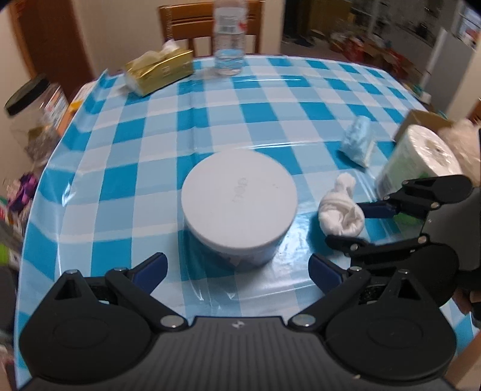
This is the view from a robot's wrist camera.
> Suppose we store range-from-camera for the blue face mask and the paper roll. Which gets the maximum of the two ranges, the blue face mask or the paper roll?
the blue face mask
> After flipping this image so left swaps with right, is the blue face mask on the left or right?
left
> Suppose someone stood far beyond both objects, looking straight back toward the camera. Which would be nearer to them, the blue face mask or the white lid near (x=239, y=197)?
the blue face mask
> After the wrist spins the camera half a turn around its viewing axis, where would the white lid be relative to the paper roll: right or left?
right
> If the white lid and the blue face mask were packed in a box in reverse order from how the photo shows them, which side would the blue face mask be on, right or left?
left
